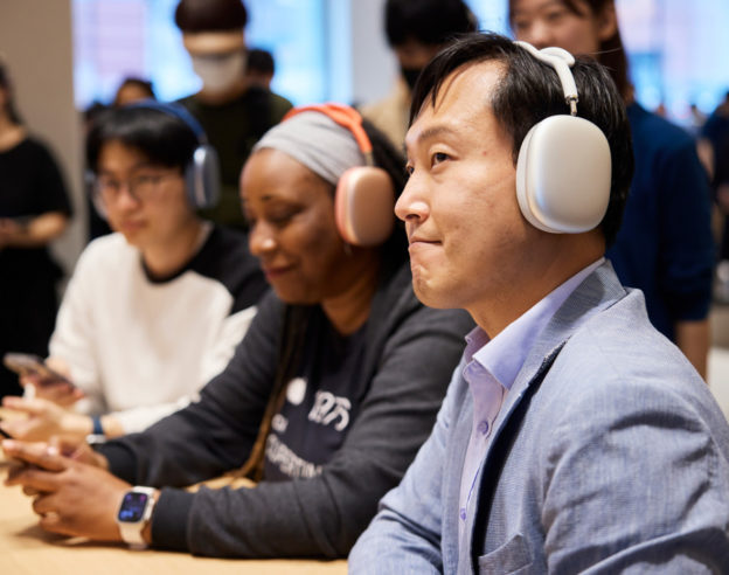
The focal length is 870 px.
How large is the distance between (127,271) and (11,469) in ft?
2.84

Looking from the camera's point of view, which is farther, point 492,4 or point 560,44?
point 492,4

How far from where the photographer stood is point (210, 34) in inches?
104

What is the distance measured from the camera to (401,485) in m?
1.17

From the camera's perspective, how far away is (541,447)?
789mm

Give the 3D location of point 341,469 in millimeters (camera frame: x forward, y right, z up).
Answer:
(1274, -33, -266)

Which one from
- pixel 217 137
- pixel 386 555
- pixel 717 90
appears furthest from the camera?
pixel 717 90

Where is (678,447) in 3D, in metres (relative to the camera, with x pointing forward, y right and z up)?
(0.70, 0.25, -0.13)

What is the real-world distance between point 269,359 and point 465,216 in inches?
32.9

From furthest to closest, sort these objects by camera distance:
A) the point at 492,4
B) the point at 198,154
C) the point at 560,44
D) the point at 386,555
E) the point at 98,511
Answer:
the point at 492,4
the point at 198,154
the point at 560,44
the point at 98,511
the point at 386,555

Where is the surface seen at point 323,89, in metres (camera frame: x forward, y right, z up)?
(7.48, -0.36, 1.70)

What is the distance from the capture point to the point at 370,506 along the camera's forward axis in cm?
126

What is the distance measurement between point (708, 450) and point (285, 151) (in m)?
0.99

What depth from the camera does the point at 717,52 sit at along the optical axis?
23.0 feet

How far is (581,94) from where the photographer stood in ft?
2.98

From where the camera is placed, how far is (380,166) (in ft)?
5.01

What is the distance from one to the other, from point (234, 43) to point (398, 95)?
0.52 metres

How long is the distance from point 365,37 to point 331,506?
21.4 feet

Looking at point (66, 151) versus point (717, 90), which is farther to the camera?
point (717, 90)

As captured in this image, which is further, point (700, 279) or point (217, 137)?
point (217, 137)

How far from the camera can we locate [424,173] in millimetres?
960

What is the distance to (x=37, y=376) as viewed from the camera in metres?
1.78

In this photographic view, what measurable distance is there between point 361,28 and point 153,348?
5.73 m
